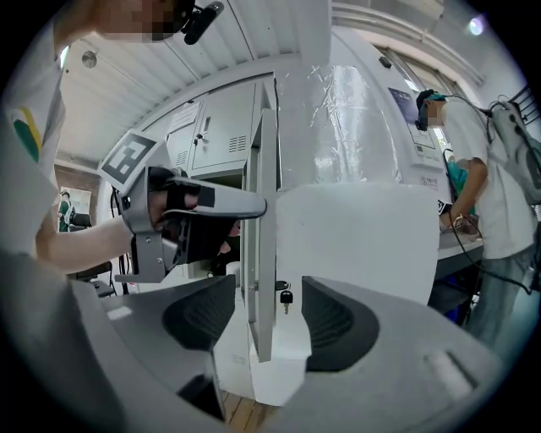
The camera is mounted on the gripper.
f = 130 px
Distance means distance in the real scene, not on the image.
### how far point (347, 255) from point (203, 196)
32.4 centimeters

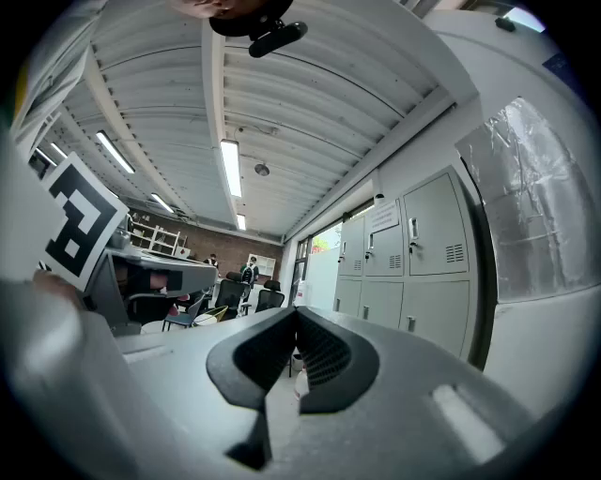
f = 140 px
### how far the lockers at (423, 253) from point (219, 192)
354.8 centimeters

